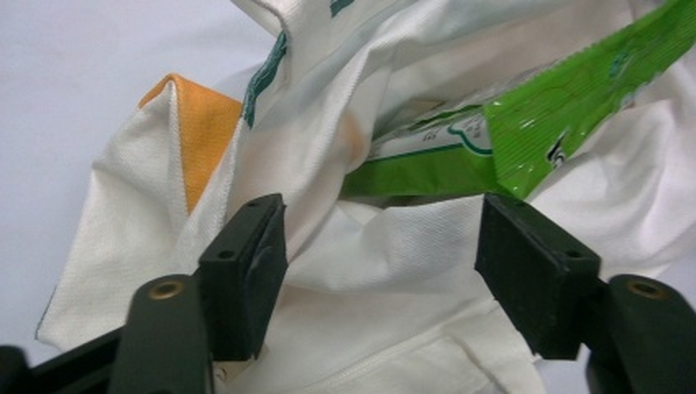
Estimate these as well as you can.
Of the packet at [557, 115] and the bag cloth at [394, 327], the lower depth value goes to the packet.
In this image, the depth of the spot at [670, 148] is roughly 16.1 cm.
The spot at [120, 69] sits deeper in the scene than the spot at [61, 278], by 11.5 cm.
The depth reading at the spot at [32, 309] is 16.2 cm.
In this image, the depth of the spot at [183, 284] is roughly 6.6 cm.
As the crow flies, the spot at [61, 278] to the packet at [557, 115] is 17.5 cm.
